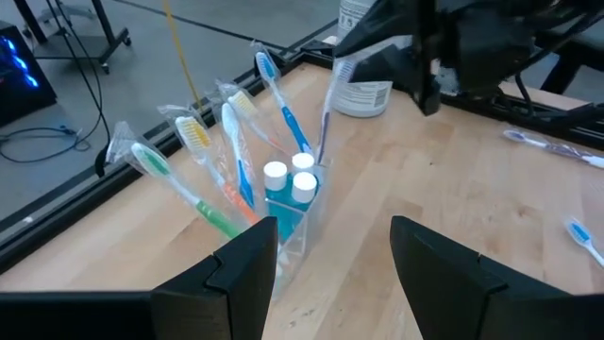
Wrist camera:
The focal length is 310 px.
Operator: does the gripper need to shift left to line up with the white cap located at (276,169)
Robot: Yes
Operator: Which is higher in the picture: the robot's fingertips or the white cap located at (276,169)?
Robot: The white cap located at (276,169)
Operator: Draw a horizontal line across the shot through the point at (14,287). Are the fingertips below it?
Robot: No
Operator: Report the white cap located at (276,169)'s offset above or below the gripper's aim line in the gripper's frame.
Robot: 40 mm down
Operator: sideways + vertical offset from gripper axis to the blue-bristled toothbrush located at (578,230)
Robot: 320 mm to the right, then 135 mm down
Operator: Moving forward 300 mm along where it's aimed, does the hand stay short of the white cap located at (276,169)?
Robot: No
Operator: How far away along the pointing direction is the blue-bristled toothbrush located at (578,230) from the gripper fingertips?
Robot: About 225 mm
